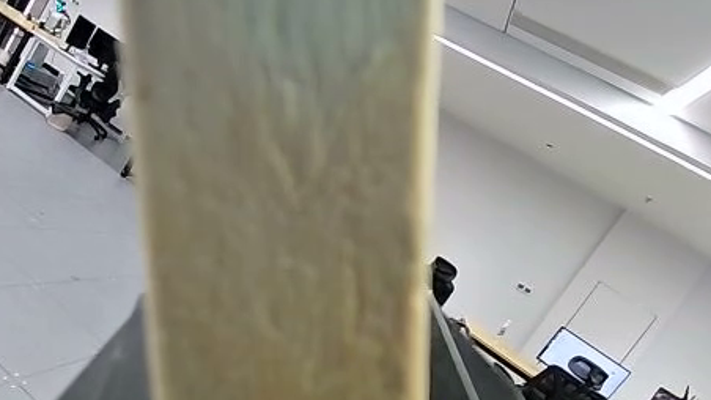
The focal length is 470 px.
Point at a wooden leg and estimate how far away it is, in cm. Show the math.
Position in the image: (285, 185)
Opposite edges: (137, 166), (431, 166)
Apparent span = 431 - 137 = 294 px
Physical span: about 3.3 cm
Depth = focal length * physical span / apparent span = 470 * 3.3 / 294 = 5.3 cm
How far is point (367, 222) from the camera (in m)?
0.052
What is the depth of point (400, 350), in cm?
5.4
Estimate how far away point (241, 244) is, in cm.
5.3
